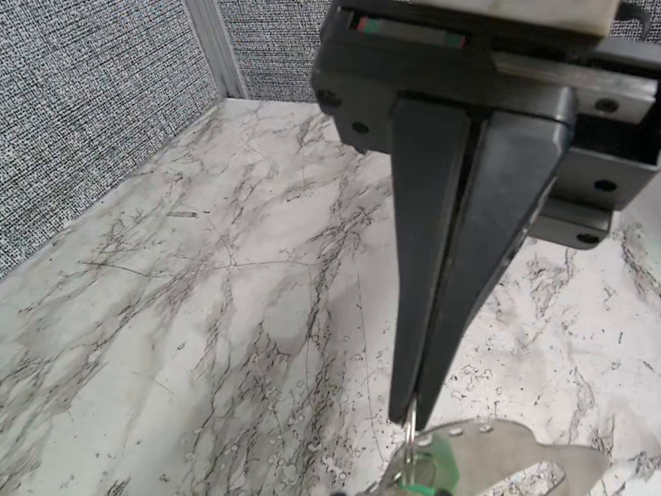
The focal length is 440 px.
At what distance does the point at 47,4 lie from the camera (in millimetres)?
620

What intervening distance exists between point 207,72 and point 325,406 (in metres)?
0.680

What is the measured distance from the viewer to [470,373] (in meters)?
0.335

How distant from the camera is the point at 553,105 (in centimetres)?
10.6

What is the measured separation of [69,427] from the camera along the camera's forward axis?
38.8 cm

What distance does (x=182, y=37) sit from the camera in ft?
2.608

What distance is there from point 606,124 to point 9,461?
460 millimetres

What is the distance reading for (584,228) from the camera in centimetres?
14.4

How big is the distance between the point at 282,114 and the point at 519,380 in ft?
1.827

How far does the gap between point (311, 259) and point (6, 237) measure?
400 mm

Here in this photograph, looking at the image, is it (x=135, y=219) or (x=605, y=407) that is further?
(x=135, y=219)

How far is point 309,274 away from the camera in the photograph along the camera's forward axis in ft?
1.495

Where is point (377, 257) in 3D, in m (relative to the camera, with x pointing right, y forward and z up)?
(0.052, 0.451, -0.011)

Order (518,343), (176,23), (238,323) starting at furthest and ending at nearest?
(176,23) > (238,323) > (518,343)

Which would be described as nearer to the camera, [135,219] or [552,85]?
[552,85]

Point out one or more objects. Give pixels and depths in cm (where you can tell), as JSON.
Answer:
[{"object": "small green-tagged key", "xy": [440, 463]}, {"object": "marble bench", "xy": [145, 371], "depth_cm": 41.3}, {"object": "flat grey metal oval keyring", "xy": [542, 475]}]

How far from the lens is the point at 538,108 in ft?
0.348

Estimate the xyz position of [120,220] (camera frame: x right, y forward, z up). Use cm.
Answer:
(-26.2, 60.4, 3.1)
